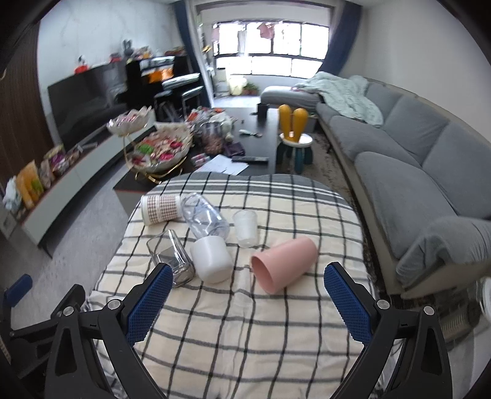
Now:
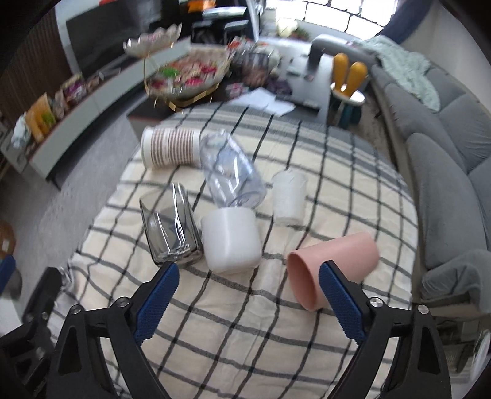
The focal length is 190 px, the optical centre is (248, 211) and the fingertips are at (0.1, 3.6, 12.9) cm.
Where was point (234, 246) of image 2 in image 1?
[214, 258]
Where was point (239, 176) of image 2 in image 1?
[211, 222]
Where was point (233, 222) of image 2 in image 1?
[211, 244]
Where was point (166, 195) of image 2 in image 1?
[162, 242]
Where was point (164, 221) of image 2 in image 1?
[163, 258]
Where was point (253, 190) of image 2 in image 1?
[220, 225]
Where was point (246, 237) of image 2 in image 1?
[221, 252]
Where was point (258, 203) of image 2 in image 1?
[226, 236]
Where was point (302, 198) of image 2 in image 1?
[255, 226]
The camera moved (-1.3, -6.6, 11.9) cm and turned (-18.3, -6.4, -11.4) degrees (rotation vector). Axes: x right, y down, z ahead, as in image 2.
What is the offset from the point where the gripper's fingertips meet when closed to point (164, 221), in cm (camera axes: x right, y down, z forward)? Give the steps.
Same point in image 1: (163, 258)
Lens distortion: too large to triangulate
Estimated depth ≈ 20.3 cm
Right of the camera ≈ -9.7 cm
Down from the camera ≈ 1.1 cm
From the fingertips = (right, down, depth) - fingertips = (-9.7, 1.1, 20.3) - (0.1, 3.6, 12.9) = (-9.8, -2.5, 7.4) cm
Is that point where the fingertips would close? no
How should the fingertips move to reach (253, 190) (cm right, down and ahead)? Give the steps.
Same point in image 1: (220, 225)
Lens distortion: small
With the camera's turn undone = (220, 225) rotated by (18.3, 6.4, 11.4) degrees = (245, 160)
Disparity in y = 160 - 190 = -30 px
Pixels from centre = 160 - 211 = -51 px
Depth = (focal length × move down - pixels from centre × move ahead) / disparity = (190 × (-6.6) - (-51) × 11.9) / (-30) = (-1254 - (-606.9)) / (-30) = -647.1 / (-30) = 21.6 cm
Right of the camera = (x - centre x) × depth / focal length = (253 - 248) × 21.6 / 190 = 0.6 cm
Down from the camera = (y - centre y) × depth / focal length = (190 - 211) × 21.6 / 190 = -2.4 cm
From the fingertips = (right, down, depth) - fingertips = (0.6, -2.4, 21.6) - (0.1, 3.6, 12.9) = (0.5, -6.0, 8.7) cm
Is that point where the fingertips would close? no
